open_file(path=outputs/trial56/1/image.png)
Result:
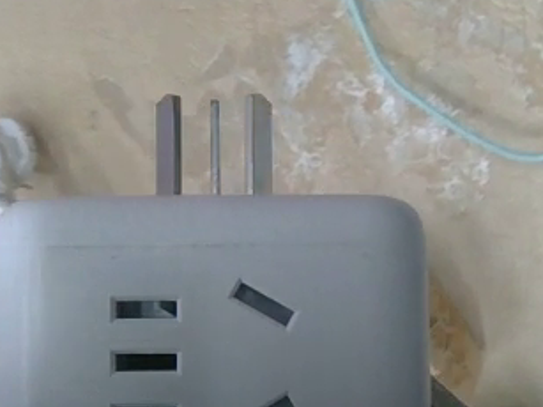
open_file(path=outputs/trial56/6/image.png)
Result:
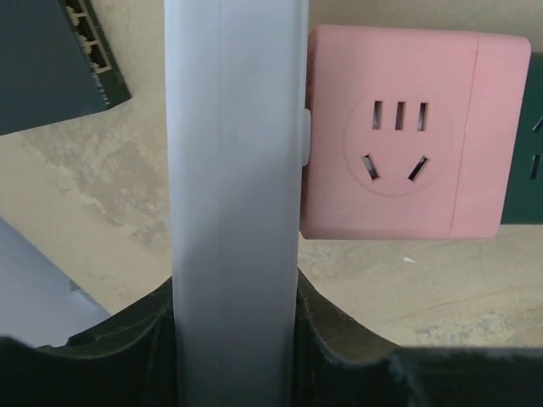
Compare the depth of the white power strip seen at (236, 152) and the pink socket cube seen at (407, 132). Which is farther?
pink socket cube
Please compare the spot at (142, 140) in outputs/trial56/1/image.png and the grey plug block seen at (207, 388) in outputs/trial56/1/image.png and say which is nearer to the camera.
grey plug block seen at (207, 388) in outputs/trial56/1/image.png
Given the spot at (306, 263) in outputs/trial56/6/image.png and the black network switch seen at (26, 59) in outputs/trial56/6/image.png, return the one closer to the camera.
black network switch seen at (26, 59) in outputs/trial56/6/image.png
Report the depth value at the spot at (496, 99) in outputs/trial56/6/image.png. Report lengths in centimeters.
10.0
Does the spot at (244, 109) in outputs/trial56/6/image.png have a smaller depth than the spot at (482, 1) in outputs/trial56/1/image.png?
Yes
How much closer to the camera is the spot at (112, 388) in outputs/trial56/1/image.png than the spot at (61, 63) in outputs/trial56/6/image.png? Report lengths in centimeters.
11.1
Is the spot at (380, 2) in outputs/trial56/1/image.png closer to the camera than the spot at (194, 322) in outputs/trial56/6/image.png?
No
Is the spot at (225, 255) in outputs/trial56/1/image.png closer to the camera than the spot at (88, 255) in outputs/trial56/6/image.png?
Yes
